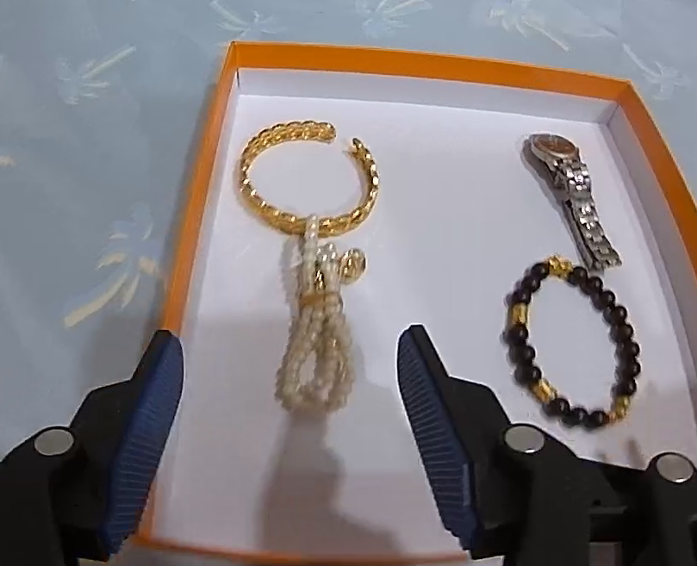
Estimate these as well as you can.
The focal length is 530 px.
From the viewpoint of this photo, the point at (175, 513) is one hundred forty-five millimetres away.
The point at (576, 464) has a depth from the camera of seventy-seven millimetres.
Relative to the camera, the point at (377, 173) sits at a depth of two hundred twenty-two millimetres.
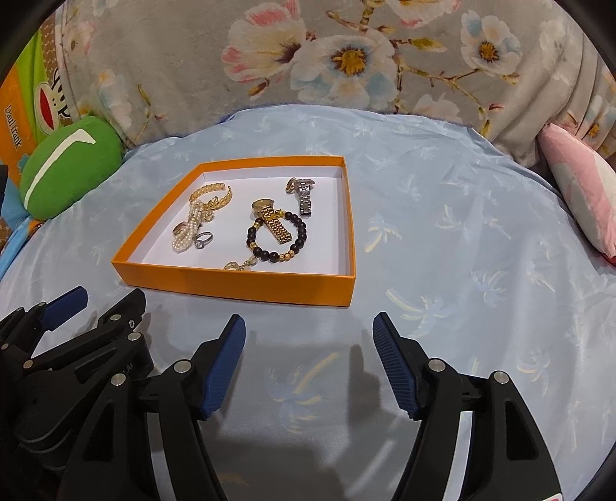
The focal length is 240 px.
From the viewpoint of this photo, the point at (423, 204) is two hundred fifty-two millimetres away.
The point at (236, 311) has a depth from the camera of one hundred sixty-two millimetres.
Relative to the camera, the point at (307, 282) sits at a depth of one hundred forty-seven millimetres.
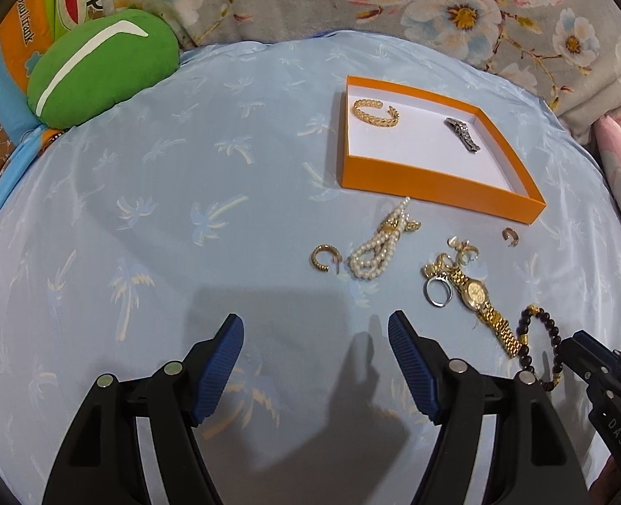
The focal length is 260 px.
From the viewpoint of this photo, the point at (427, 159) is two hundred thirty-two millimetres away.
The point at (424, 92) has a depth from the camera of two hundred eighty-two millimetres.
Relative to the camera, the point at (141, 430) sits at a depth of ninety-two millimetres.
